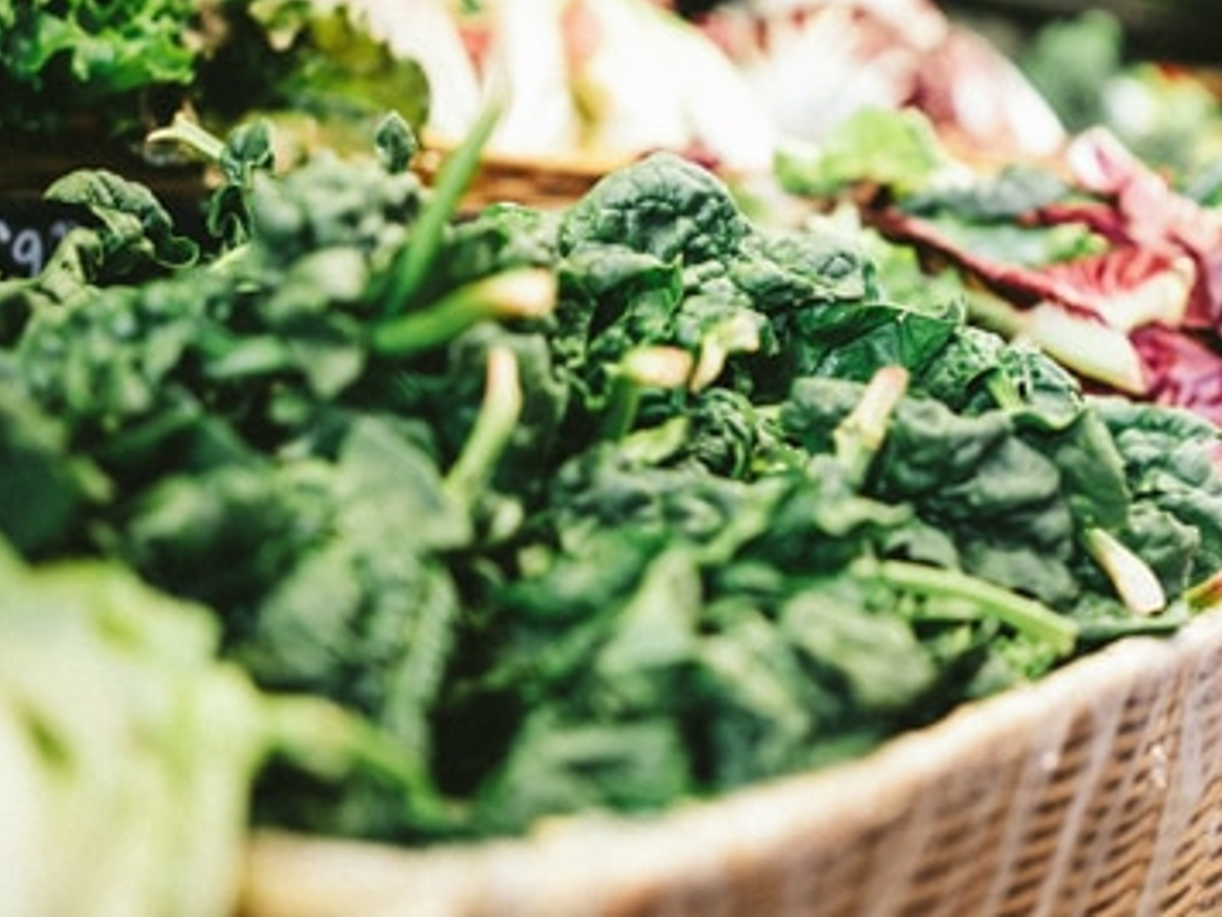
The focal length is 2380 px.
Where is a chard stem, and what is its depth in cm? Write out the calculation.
Location: (437, 211)
Endpoints: (386, 314), (496, 97)
Apparent size = √((496 - 386)² + (314 - 97)²) = 243 px
Real size ≈ 6.9 cm
Depth = focal length × real size / apparent size = 2380 × 6.9 / 243 = 67.6 cm
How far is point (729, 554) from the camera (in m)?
0.681
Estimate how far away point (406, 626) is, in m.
0.628
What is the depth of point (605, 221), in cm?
80.3
